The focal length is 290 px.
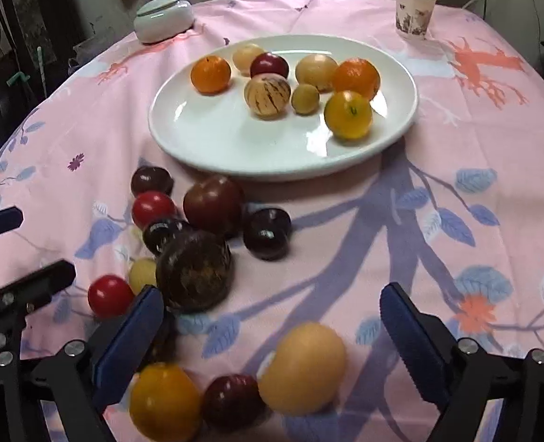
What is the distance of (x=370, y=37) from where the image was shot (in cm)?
36.4

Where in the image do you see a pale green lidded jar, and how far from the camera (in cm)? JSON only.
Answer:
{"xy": [164, 18], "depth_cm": 45.7}

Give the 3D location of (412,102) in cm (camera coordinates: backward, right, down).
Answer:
(-20.3, 11.6, -9.6)

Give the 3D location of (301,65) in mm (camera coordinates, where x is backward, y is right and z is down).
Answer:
(-261, 30, -156)

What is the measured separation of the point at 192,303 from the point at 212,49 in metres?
0.410

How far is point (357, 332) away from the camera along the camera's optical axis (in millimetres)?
144

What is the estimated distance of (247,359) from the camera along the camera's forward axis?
14.4cm

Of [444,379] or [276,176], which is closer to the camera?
[444,379]

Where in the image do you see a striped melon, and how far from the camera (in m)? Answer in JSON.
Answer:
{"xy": [267, 96], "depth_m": 0.229}

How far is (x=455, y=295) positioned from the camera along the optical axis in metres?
0.142

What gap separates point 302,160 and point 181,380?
0.556 feet

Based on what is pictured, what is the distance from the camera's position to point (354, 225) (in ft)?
0.600

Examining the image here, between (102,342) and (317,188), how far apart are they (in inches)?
6.60

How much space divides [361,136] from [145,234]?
17.2 cm

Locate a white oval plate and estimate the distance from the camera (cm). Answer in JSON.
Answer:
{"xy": [230, 145], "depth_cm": 23.9}

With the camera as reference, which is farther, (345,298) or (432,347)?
(345,298)

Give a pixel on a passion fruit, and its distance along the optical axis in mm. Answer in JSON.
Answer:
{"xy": [194, 271], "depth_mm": 143}

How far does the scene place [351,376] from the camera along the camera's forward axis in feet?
0.430

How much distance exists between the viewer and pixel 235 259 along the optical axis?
181 mm

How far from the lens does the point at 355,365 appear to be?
0.134 m

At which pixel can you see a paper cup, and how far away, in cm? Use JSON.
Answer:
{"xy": [414, 12], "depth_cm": 31.6}

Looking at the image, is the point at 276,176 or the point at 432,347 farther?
the point at 276,176

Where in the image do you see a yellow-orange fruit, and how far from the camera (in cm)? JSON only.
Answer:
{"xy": [165, 402], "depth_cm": 10.5}
